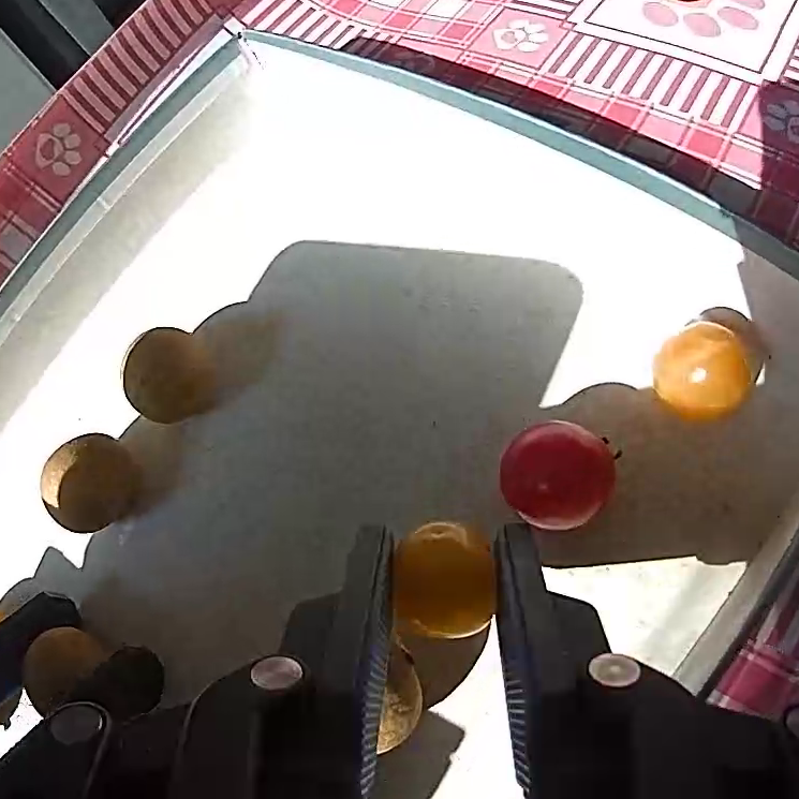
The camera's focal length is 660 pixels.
The width of the red tomato at [553, 470] is 2.2 centimeters.
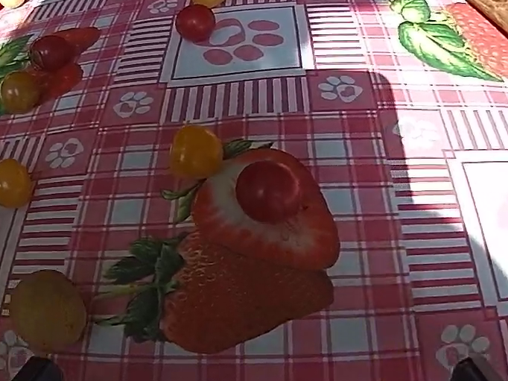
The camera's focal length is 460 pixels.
The width of the red cherry tomato at [268, 188] is 2.2 centimeters.
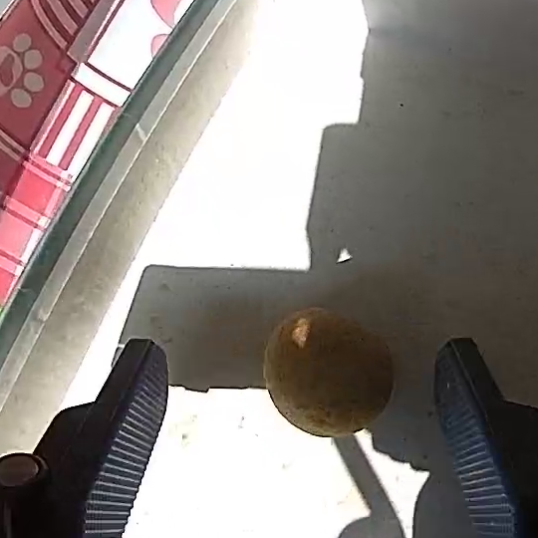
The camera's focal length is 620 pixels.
The width of the dull yellow-brown round fruit at [330, 374] is 2.7 centimeters.
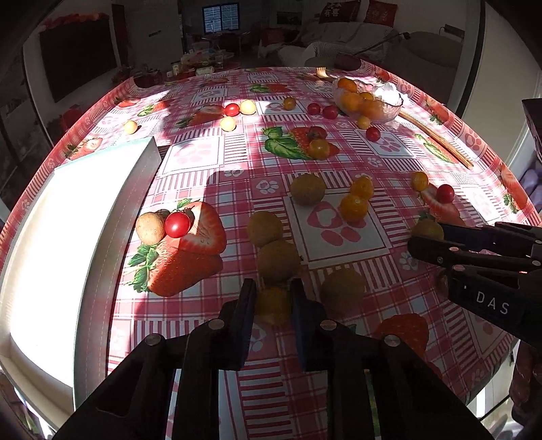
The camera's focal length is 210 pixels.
The width of the brown fruit at [279, 260] is 2.5 centimeters.
